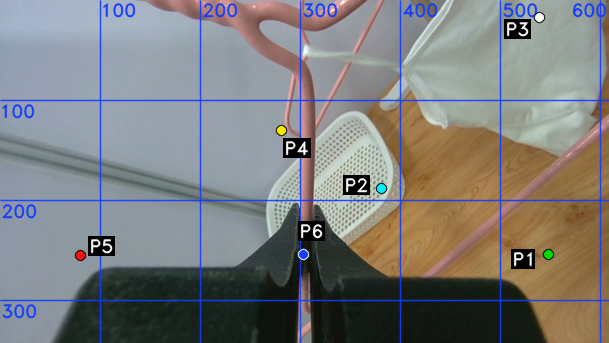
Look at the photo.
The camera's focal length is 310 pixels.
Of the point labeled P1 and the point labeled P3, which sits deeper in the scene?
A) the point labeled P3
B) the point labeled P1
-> B)
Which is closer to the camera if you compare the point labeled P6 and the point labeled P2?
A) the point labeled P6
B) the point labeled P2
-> A)
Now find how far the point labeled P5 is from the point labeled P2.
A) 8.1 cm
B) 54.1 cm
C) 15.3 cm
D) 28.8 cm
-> B)
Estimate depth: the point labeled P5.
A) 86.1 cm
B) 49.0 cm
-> B)
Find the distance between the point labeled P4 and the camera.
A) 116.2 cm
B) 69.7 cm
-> B)
